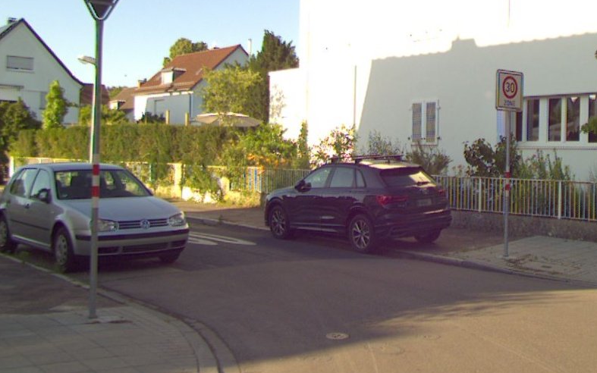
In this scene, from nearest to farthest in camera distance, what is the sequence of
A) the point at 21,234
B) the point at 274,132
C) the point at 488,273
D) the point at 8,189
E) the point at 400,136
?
the point at 488,273, the point at 8,189, the point at 21,234, the point at 400,136, the point at 274,132

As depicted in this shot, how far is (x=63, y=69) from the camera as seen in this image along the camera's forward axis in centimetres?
6711

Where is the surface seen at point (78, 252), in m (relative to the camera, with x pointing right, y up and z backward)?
(-2.91, -0.84, -10.40)

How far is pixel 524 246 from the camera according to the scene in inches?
523

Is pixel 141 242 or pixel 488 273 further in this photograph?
pixel 488 273

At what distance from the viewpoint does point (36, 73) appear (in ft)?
217

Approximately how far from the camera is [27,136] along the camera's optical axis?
128ft

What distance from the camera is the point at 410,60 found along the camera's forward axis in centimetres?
2149

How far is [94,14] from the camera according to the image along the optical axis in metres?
7.28

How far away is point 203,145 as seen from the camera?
25255 mm

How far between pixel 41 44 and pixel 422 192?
59035 mm

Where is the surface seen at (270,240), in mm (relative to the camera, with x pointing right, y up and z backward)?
(-524, -1015, -14883)

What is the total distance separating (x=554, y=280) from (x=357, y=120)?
13.6 metres

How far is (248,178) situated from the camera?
2305cm

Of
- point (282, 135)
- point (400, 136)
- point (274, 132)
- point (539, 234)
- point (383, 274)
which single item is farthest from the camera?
point (282, 135)

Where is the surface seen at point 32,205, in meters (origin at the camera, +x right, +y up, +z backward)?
(-3.90, -0.26, -11.53)

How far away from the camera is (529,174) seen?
15.0 metres

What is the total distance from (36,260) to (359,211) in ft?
18.1

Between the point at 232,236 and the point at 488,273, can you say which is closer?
the point at 488,273

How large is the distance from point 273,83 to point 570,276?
72.3ft

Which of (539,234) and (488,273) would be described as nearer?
(488,273)

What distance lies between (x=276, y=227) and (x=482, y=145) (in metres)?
4.72

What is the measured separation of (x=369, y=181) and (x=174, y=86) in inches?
2504
